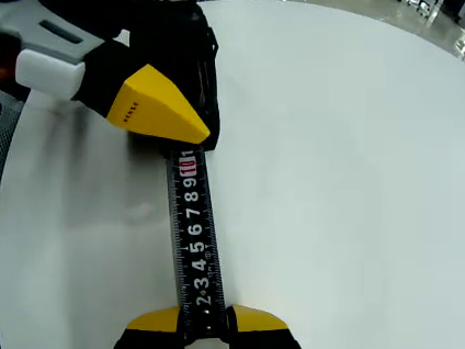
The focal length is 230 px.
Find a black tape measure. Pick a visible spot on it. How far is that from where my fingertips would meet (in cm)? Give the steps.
Where the fingertips would meet: pixel (215, 304), depth ≈ 12.5 cm
Black tape measure: pixel (197, 269), depth ≈ 11.3 cm
Forward = object depth - fingertip depth = 11.3 - 12.5 = -1.2 cm
Right of the fingertips ≈ -1.0 cm
Down from the fingertips ≈ -2.6 cm
Total distance = √(forward² + right² + down²) = √((-1.2)² + (-1.0)² + (-2.6)²) = 3.0 cm
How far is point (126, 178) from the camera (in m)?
0.154
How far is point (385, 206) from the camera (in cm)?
13.7
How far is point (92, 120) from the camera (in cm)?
17.4
